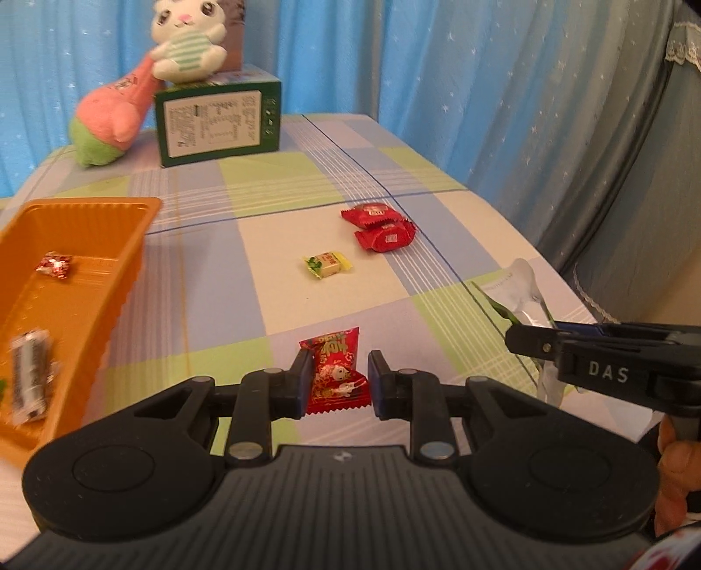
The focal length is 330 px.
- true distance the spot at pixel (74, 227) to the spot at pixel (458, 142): 38 inches.
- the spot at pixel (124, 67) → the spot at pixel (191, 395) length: 38 inches.
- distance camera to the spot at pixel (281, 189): 17 inches.
